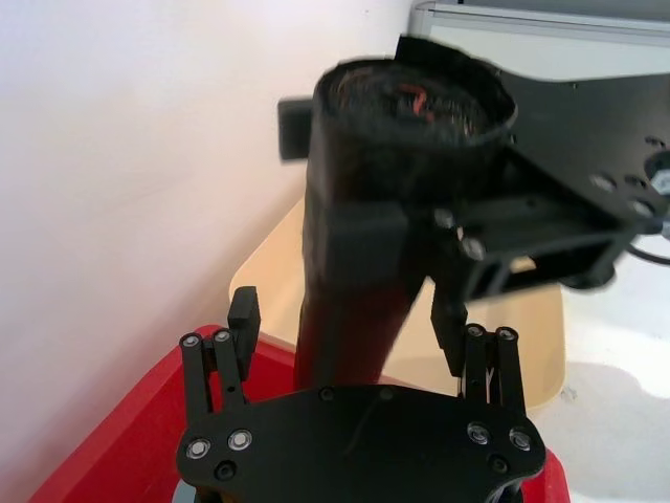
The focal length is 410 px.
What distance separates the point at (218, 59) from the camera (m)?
Close to 0.290 metres.
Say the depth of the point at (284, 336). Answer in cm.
Around 39.4 centimetres.
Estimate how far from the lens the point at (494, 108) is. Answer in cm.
Somewhere near 12.4 centimetres.
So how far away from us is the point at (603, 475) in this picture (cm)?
It's roughly 28.9 centimetres from the lens.
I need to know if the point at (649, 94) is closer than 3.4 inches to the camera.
no
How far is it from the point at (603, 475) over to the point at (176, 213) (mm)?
I get 354 millimetres.
